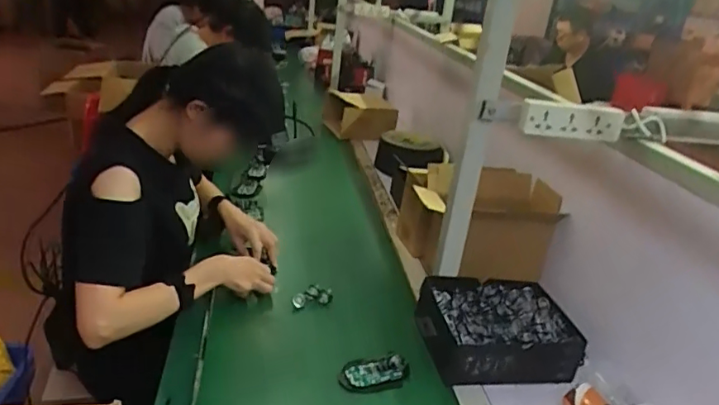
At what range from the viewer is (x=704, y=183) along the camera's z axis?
816 millimetres

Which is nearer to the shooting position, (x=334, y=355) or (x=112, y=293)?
(x=112, y=293)

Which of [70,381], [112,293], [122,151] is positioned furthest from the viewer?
[70,381]

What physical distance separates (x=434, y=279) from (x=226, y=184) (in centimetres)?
63.9

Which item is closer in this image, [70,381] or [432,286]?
[432,286]

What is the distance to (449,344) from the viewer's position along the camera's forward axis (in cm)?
87.4

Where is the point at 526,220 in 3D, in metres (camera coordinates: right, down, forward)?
(0.329, 0.035, 1.094)

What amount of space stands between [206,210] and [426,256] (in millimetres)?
484

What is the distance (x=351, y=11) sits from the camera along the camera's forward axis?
2.298 metres

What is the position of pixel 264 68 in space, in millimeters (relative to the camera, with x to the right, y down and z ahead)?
(-152, -215, 888)

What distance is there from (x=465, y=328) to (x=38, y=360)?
926mm

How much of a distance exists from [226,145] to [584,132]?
619 mm

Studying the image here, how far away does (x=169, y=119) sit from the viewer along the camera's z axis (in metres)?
0.894

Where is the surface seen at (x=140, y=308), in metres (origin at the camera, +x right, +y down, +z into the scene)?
(-0.332, 0.161, 0.840)

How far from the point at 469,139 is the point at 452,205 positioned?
0.128 metres

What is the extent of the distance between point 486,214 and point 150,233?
0.668 m

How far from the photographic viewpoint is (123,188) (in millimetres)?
825

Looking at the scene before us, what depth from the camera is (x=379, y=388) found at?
852 mm

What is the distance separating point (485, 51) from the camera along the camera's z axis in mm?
867

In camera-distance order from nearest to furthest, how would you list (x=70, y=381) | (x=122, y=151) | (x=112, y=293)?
(x=112, y=293)
(x=122, y=151)
(x=70, y=381)

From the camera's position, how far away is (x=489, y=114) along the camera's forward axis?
0.898 m

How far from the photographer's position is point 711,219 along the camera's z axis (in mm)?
815

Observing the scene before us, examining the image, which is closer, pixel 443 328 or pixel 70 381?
pixel 443 328
